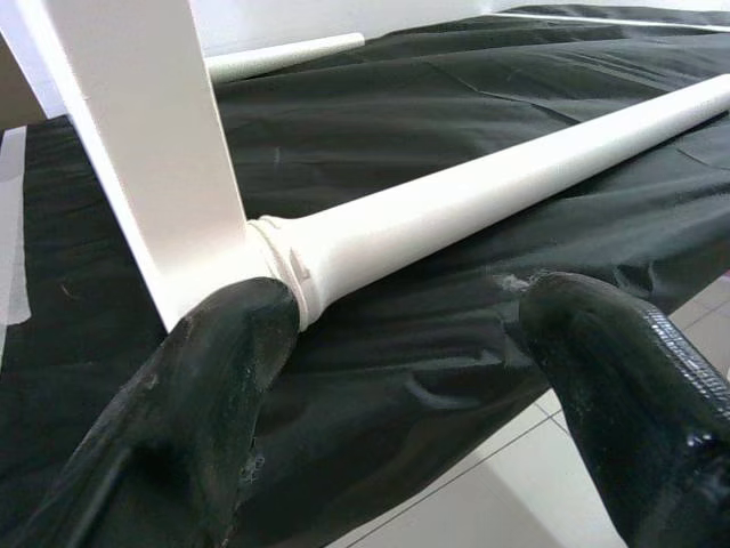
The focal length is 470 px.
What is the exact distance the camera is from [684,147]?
0.311 meters

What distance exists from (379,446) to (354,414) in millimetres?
15

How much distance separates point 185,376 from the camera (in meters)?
0.063

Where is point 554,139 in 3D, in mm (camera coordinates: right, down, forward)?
(107, -76, 263)

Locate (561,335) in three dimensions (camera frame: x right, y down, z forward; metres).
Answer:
(0.034, 0.011, 0.082)

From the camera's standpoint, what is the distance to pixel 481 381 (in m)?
0.178

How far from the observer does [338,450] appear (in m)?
0.159

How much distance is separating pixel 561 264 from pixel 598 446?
0.510ft

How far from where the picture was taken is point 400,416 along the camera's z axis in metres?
0.167

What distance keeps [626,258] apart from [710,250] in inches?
2.27

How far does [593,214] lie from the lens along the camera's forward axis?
0.837 ft

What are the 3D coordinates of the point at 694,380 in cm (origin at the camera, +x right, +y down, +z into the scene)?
(4.2, 1.4, 6.0)

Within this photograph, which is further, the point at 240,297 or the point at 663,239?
the point at 663,239

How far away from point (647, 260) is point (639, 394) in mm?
197

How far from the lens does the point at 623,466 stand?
0.068 m

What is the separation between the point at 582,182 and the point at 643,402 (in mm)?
250

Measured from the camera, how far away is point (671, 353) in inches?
2.49

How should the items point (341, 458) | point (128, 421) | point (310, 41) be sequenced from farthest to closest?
1. point (310, 41)
2. point (341, 458)
3. point (128, 421)

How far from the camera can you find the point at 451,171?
0.221 meters

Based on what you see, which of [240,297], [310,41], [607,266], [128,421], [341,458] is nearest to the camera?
[128,421]

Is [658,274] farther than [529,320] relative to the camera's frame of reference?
Yes
